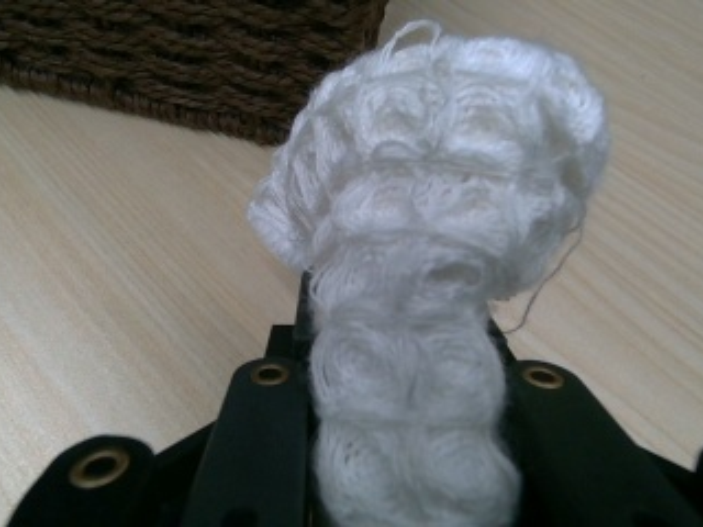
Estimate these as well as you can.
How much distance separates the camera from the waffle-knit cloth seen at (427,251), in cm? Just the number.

7.1

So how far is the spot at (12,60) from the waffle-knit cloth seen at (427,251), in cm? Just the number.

17.9

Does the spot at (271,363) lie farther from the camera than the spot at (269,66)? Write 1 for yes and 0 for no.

0

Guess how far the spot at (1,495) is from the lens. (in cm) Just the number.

11.6

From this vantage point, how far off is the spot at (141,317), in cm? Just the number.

14.4

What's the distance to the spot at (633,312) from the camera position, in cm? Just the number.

17.4

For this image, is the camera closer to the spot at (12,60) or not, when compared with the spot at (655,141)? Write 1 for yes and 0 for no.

1

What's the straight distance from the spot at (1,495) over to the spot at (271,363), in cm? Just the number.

9.4

